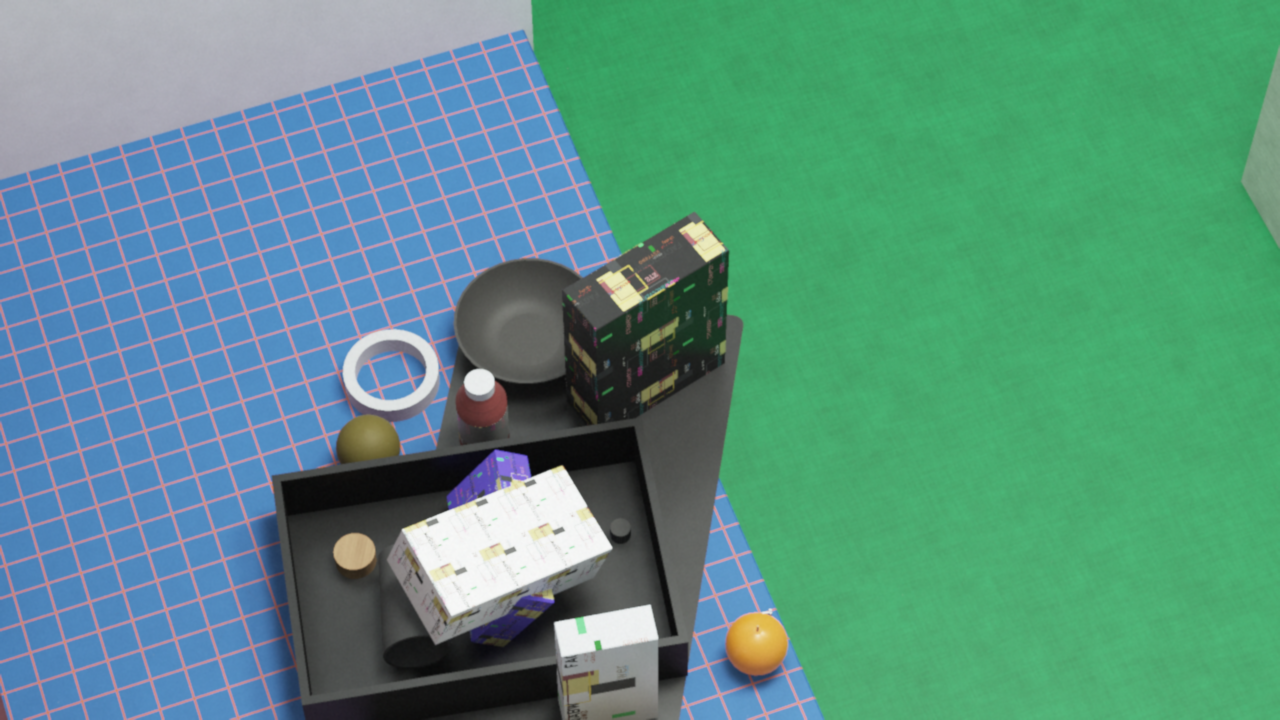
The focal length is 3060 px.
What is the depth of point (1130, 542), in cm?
416.6
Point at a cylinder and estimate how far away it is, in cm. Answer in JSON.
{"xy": [355, 556], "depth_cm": 310.3}
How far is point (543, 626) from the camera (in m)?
3.083
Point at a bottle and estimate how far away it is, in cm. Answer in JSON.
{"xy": [481, 409], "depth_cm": 311.6}
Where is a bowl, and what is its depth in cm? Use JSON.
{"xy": [515, 320], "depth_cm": 327.6}
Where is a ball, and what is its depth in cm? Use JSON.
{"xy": [367, 440], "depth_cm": 312.8}
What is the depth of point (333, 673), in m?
3.056
